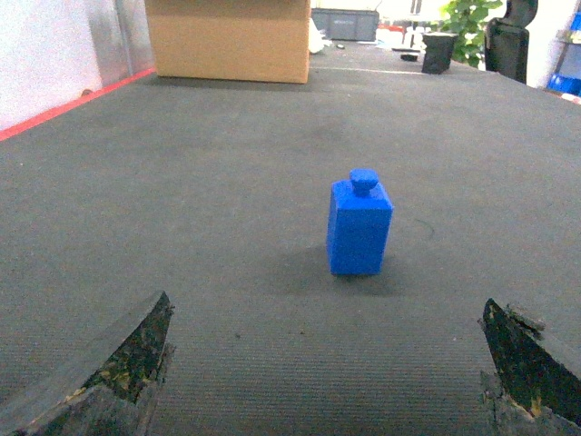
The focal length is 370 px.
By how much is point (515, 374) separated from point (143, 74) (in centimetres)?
129.2

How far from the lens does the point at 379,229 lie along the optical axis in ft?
0.995

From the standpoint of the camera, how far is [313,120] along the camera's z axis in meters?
0.760

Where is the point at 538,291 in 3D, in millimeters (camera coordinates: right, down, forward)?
(211, 56, 321)

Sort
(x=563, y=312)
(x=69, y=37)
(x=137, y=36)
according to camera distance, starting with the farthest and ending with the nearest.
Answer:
1. (x=137, y=36)
2. (x=69, y=37)
3. (x=563, y=312)

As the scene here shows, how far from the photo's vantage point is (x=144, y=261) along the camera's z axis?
1.107 ft

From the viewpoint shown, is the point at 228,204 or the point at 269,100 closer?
the point at 228,204

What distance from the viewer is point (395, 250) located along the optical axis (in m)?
0.364

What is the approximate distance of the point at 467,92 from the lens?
1113mm

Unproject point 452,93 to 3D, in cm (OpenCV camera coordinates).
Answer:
(45.8, -40.2, 108.9)

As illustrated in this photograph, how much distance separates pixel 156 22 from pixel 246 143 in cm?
65.6

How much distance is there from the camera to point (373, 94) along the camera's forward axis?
1022 mm

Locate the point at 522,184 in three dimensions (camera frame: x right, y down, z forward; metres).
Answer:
(0.316, -0.060, 0.516)

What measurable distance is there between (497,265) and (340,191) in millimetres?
173

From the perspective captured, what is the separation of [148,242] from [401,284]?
0.803 ft

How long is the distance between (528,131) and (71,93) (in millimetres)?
1012

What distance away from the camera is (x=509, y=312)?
9.0 cm

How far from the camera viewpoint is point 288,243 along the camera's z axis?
367 millimetres

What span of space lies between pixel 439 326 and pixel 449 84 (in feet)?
3.790

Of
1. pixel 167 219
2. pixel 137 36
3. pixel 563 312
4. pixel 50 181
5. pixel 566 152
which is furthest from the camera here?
pixel 137 36

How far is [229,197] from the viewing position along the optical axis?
44.7 cm

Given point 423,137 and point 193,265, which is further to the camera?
point 423,137

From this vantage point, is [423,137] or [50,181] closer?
[50,181]
